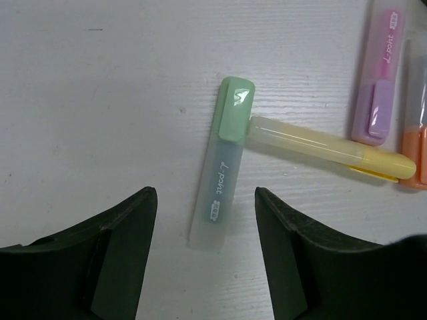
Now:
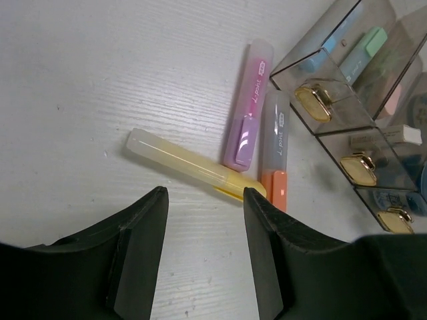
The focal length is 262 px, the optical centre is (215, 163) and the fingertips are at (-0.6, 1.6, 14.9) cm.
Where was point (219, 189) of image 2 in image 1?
[355, 168]
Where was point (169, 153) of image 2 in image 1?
[295, 136]
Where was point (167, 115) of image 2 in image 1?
[282, 98]
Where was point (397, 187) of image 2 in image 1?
out of view
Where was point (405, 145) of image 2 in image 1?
out of view
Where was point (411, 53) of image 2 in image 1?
out of view
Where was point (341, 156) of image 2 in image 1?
out of view
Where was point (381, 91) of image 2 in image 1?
out of view
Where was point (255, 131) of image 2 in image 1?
[391, 95]
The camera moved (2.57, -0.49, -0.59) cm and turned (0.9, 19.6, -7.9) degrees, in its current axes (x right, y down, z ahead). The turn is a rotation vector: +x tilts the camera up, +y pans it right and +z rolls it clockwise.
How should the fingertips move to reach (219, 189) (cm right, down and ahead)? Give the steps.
Same point in image 1: (355, 168)
Lens distortion: small
Without the rotation = (355, 168) rotated by (-0.9, -19.6, 7.9) degrees = (253, 183)
Disparity in x = 253 - 219 = 34 px
Pixels from centre = 253 - 215 = 38 px
Depth = (focal length × move right - pixels from centre × move ahead) / disparity = (262 × 2.57 - 38 × (-0.59)) / 34 = (673.34 - (-22.42)) / 34 = 695.76 / 34 = 20.5 cm
Right of the camera = (x - centre x) × depth / focal length = (219 - 215) × 20.5 / 262 = 0.3 cm
Down from the camera = (y - centre y) × depth / focal length = (189 - 163) × 20.5 / 262 = 2.0 cm
Offset = (right, down, depth) - fingertips = (0.3, 2.0, 20.5) - (-0.6, 1.6, 14.9) = (0.9, 0.4, 5.6) cm
Would the fingertips close on that exact spot? no
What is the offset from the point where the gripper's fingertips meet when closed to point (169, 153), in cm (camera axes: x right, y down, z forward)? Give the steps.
Same point in image 1: (295, 136)
Lens distortion: small
Without the rotation = (295, 136) rotated by (-0.9, -19.6, 7.9) degrees = (206, 146)
Disparity in x = 206 - 169 = 37 px
Pixels from centre = 206 - 215 = -9 px
Depth = (focal length × move right - pixels from centre × move ahead) / disparity = (262 × 2.57 - (-9) × (-0.59)) / 37 = (673.34 - 5.31) / 37 = 668.03 / 37 = 18.1 cm
Right of the camera = (x - centre x) × depth / focal length = (169 - 215) × 18.1 / 262 = -3.2 cm
Down from the camera = (y - centre y) × depth / focal length = (153 - 163) × 18.1 / 262 = -0.7 cm
Offset = (right, down, depth) - fingertips = (-3.2, -0.7, 18.1) - (-0.6, 1.6, 14.9) = (-2.6, -2.3, 3.2) cm
Would the fingertips close on that exact spot? no
